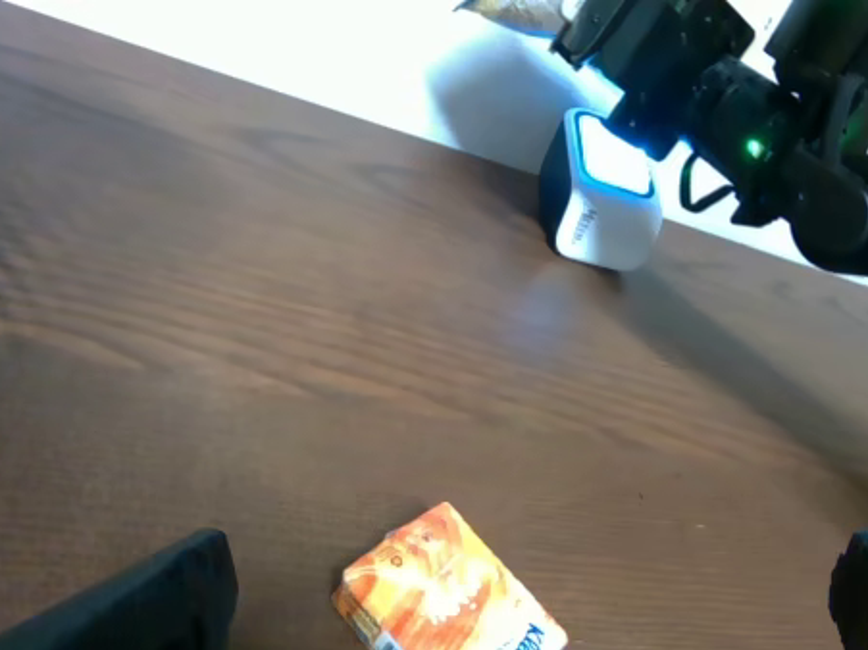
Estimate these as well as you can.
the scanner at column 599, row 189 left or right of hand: right
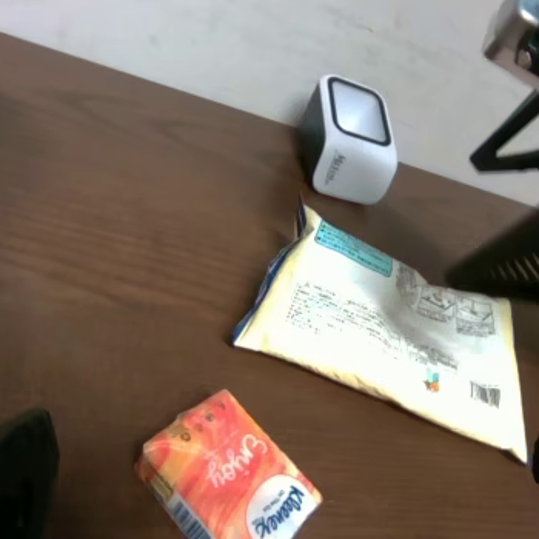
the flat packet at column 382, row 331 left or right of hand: right
